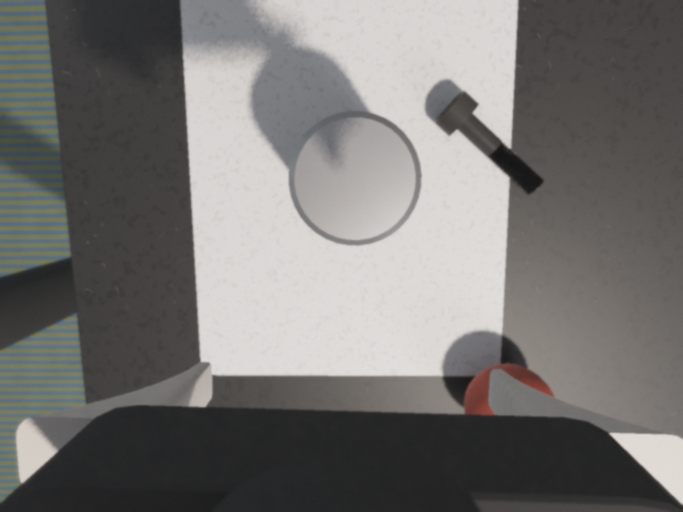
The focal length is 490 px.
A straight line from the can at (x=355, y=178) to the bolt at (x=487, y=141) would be 5.1 inches long.
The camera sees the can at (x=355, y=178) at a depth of 10.4 inches.
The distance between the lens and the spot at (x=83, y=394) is 52.5 inches.
